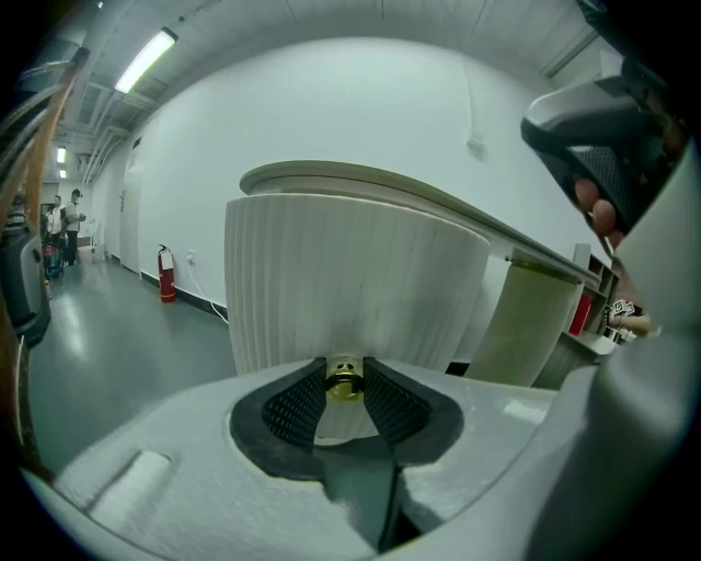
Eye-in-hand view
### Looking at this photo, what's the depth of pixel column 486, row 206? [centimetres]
64.4 cm.

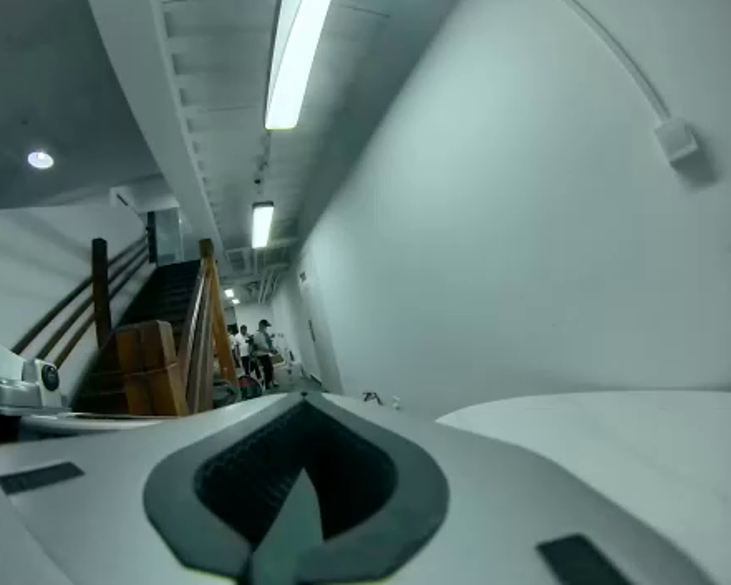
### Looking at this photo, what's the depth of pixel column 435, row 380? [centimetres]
123.7 cm.

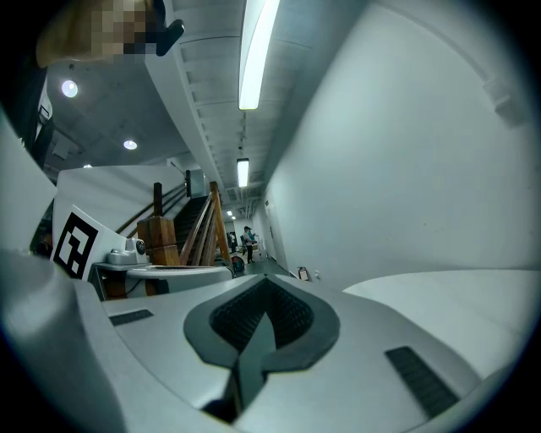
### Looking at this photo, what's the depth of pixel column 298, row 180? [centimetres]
136.6 cm.

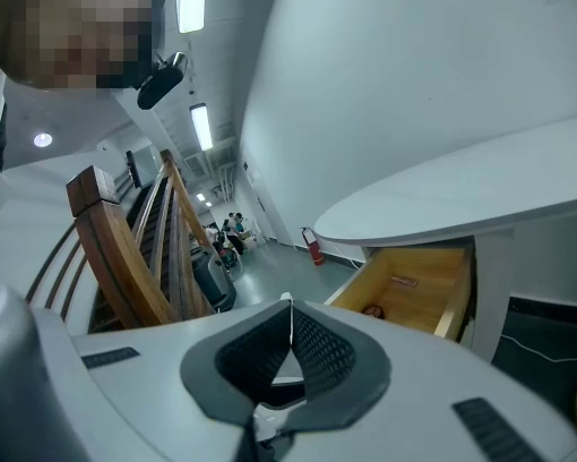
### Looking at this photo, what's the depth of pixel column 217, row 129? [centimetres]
235.2 cm.

